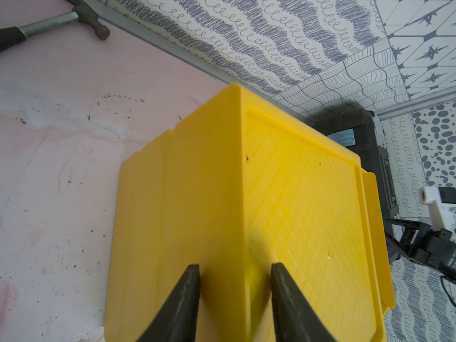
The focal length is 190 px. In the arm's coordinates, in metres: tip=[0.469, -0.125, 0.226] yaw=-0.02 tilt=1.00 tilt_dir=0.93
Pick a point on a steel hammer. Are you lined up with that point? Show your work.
Steel hammer: at (9, 38)
Where the gripper would land if it went straight down: (236, 275)
Offset right in the picture ~ -0.142 m
Offset up in the picture ~ 0.198 m
Picture right, in the arm's axes = (cos(yaw), sin(yaw)) = (cos(-0.02), sin(-0.02)) = (1.000, -0.020)
Picture up, in the arm's axes = (-sin(yaw), cos(yaw)) = (0.020, 1.000)
Move = offset right * picture right + offset up * picture up = -0.142 * (1.000, -0.020) + 0.198 * (0.020, 1.000) = (-0.138, 0.201) m
Goal = tip + move = (0.469, -0.125) + (-0.138, 0.201) = (0.331, 0.076) m
Length of the move = sqrt((-0.138)**2 + 0.201**2) = 0.244 m
Lined up (within 0.02 m)? 0.244 >= 0.02, so no
